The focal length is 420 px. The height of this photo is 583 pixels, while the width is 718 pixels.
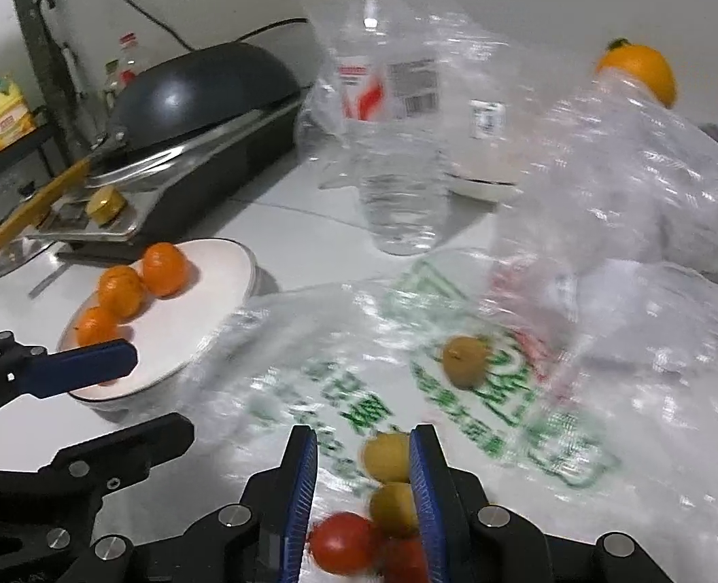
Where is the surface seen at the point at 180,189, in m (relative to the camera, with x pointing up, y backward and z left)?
(0.103, -0.380, 0.176)

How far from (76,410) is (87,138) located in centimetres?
101.1

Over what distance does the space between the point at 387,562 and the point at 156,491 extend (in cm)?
13.5

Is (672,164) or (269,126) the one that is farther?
(269,126)

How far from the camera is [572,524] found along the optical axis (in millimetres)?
141

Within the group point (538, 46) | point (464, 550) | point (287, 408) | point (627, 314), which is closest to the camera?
point (464, 550)

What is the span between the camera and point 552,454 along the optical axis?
0.17 m

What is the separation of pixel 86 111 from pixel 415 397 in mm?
1150

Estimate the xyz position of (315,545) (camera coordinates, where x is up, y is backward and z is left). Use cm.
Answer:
(-10.0, -14.3, 1.8)

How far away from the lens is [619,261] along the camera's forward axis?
17.9cm

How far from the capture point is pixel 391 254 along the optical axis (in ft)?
1.07

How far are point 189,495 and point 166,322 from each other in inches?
6.10

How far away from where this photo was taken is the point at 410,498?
5.94 inches

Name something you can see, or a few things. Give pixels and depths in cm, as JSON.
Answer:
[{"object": "yellow fruits", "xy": [385, 474], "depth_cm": 16.8}, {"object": "tomato", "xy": [343, 541], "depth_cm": 13.9}]

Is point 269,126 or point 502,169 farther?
point 269,126

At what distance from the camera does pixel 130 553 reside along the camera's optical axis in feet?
0.19

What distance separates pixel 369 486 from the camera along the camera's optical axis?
180 mm

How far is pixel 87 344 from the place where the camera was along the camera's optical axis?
0.859 feet
